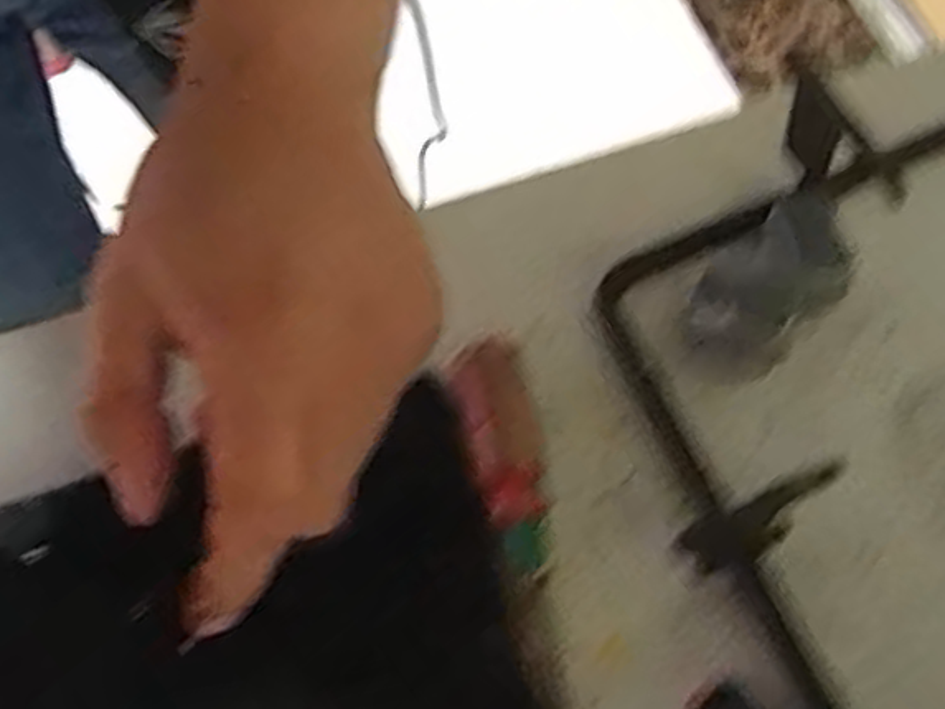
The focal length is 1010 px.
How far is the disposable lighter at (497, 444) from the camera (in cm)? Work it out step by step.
Edge pixels: (471, 342), (546, 574)
Real size ~ 8.2 cm
Size in pixels = sqrt((546 - 471)**2 + (574 - 342)**2) = 244 px
Depth = focal length * real size / size in pixels = 1010 * 8.2 / 244 = 33.9 cm
